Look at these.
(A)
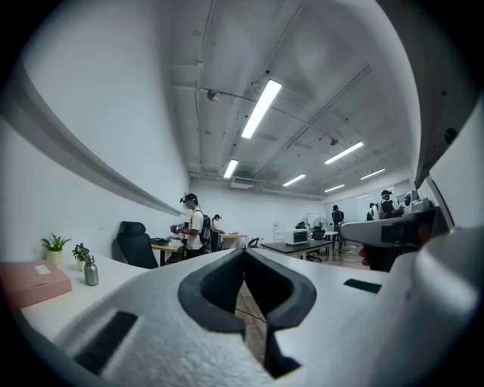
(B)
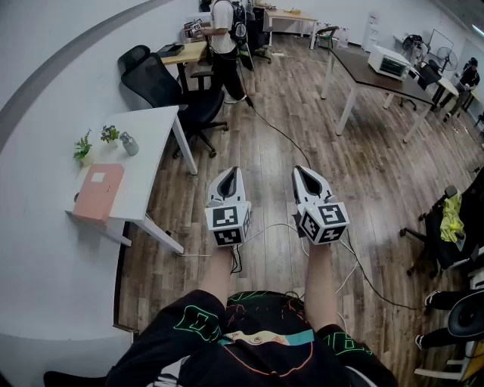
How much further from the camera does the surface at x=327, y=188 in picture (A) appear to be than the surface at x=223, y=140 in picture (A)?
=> About 3.23 metres
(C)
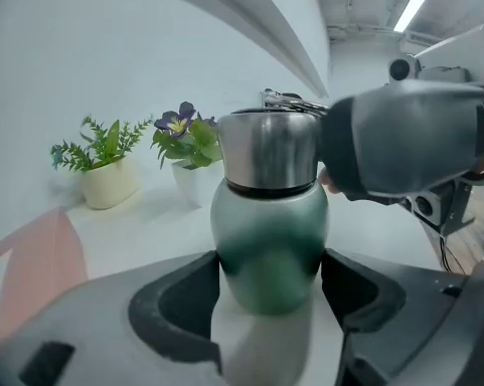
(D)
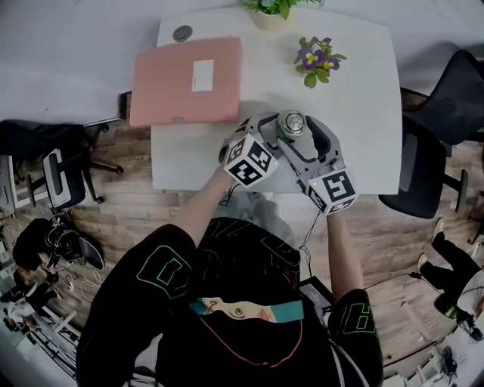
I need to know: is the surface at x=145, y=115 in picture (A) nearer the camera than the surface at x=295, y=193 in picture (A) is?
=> Yes
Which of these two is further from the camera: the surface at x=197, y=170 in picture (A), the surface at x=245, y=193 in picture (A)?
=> The surface at x=245, y=193 in picture (A)
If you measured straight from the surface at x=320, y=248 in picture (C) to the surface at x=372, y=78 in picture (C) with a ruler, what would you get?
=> About 4.80 metres
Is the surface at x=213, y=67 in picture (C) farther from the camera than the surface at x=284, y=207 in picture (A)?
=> No
